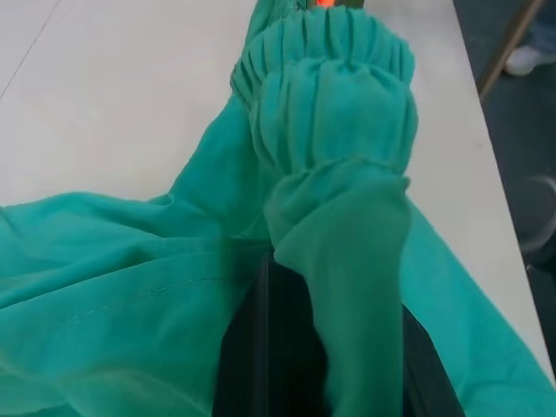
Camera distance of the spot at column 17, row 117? 0.291 metres
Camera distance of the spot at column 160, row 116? 0.290 metres
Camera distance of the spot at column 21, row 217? 0.171 metres
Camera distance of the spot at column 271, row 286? 0.068 metres
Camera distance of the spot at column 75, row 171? 0.265 metres
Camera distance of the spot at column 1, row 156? 0.273 metres
